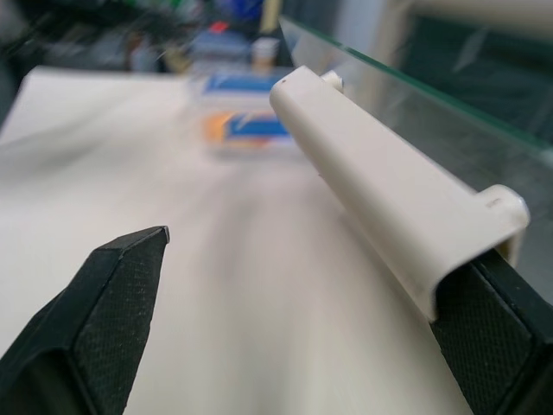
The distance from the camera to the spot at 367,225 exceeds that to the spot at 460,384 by 2.8 cm.
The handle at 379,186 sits 9.6 cm from the camera.
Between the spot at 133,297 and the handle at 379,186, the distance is 7.0 cm.
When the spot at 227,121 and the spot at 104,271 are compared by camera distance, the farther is the spot at 227,121.
